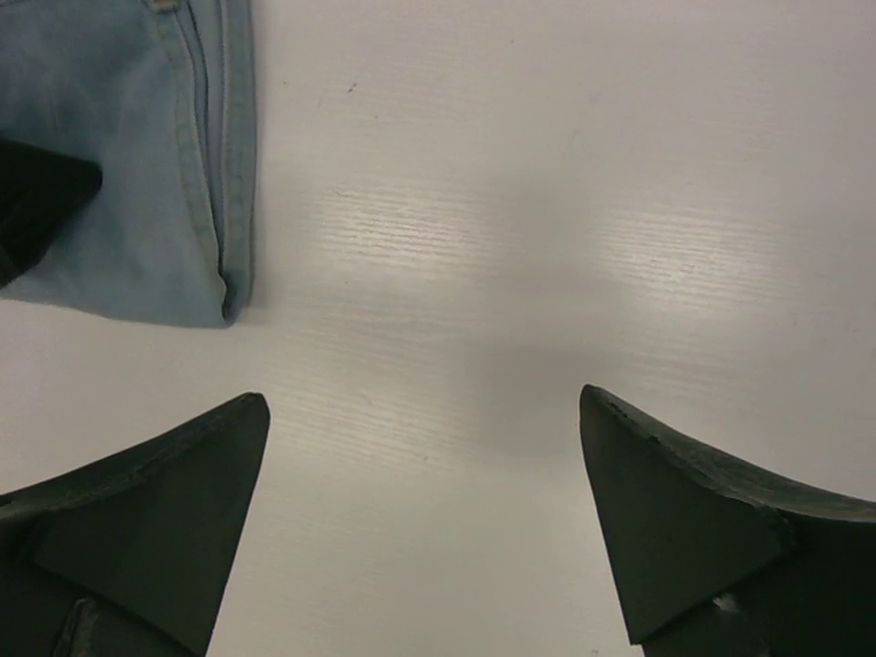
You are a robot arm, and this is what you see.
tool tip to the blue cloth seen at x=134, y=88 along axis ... 18.9cm
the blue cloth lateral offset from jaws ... Left: 14.9cm
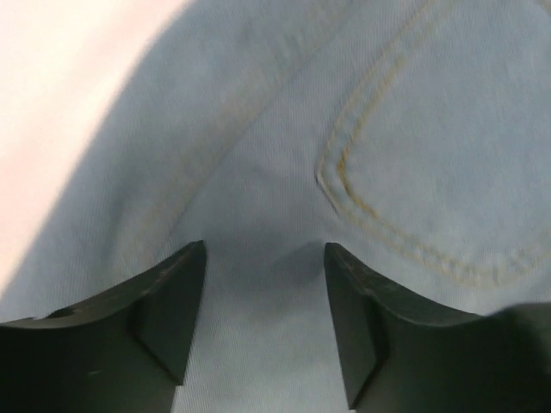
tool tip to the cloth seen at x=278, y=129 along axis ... 2.9cm
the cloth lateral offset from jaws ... Right: 0.7cm
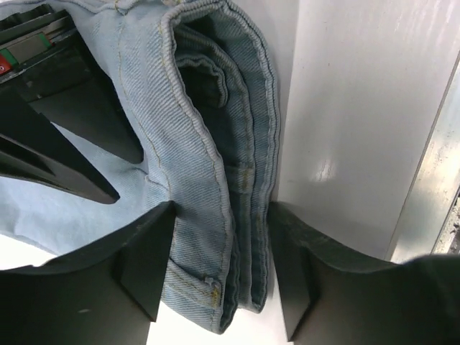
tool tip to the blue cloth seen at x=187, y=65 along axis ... 3.5cm
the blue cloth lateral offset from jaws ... Left: 1.4cm
